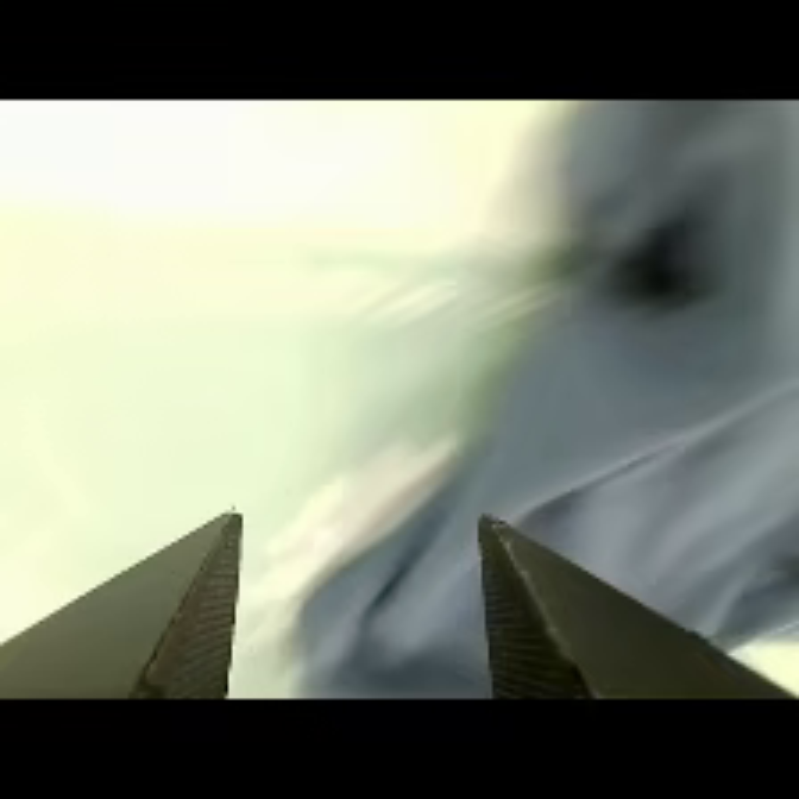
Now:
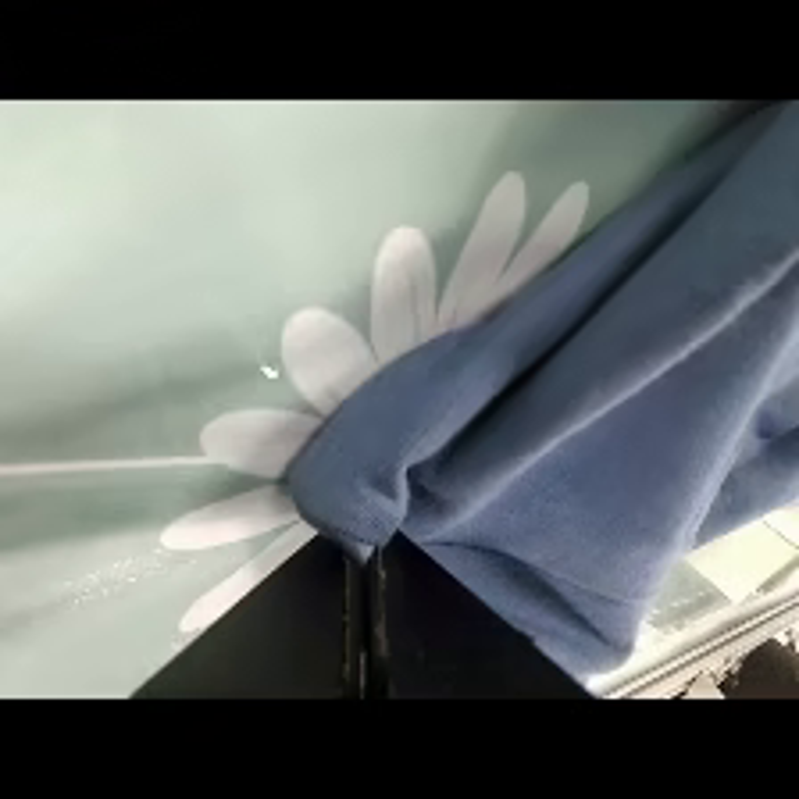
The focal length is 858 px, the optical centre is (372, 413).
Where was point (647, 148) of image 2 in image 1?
[468, 396]
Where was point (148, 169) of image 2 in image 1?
[177, 466]
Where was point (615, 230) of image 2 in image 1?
[467, 441]
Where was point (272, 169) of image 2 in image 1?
[234, 454]
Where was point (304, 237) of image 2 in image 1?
[262, 478]
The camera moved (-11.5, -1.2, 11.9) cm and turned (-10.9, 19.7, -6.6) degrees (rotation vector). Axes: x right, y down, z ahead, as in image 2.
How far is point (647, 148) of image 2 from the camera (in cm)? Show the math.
In image 1: (468, 396)
Lens distortion: small
With the camera's turn undone = (468, 396) rotated by (10.9, -19.7, 6.6) degrees = (179, 221)
Parallax in x = 179 - 647 = -468 px
Pixels from centre = 179 - 372 = -193 px
Depth = (focal length * move right - pixels from centre * move ahead) / parallax = (858 * (-11.5) - (-193) * 11.9) / (-468) = (-9867 - (-2296.7)) / (-468) = -7570.3 / (-468) = 16.2 cm
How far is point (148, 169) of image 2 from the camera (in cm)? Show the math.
In image 1: (177, 466)
Lens distortion: small
With the camera's turn undone = (177, 466) rotated by (10.9, -19.7, 6.6) degrees = (-174, 250)
Parallax in x = -174 - 148 = -322 px
Pixels from centre = -174 - 372 = -546 px
Depth = (focal length * move right - pixels from centre * move ahead) / parallax = (858 * (-11.5) - (-546) * 11.9) / (-322) = (-9867 - (-6497.4)) / (-322) = -3369.6 / (-322) = 10.5 cm
